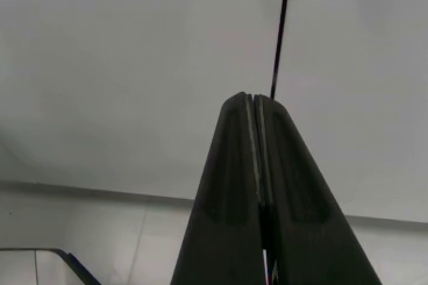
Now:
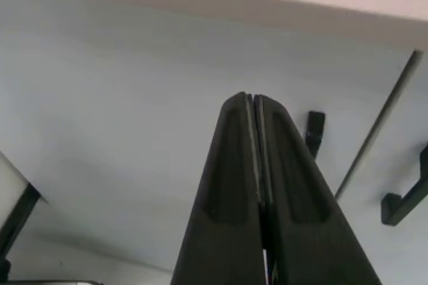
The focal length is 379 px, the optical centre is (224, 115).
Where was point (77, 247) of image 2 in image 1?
[28, 193]
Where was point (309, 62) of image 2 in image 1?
out of view
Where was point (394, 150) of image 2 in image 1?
out of view
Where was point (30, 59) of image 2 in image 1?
out of view
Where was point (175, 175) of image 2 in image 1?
out of view
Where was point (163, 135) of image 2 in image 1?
out of view
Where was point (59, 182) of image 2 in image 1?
out of view
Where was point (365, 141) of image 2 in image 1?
out of view
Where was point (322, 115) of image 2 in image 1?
out of view
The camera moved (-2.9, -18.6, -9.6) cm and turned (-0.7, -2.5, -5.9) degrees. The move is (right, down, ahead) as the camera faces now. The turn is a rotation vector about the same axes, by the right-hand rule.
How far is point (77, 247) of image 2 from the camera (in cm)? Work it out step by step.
Match in image 1: (28, 193)
Lens distortion: small
Corrected for the turn = (28, 193) rotated by (0.7, 2.5, 5.9) degrees = (42, 167)
Parallax in y = 167 - 247 = -80 px
Pixels from centre = 167 - 115 = 52 px
Depth = (focal length * move down - pixels from centre * move ahead) / parallax = (379 * (-18.6) - 52 * (-9.6)) / (-80) = (-7049.4 - (-499.2)) / (-80) = -6550.2 / (-80) = 81.9 cm
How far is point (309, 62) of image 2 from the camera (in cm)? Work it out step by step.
Match in image 1: out of view, so can't triangulate
Depth ≈ 22.1 cm
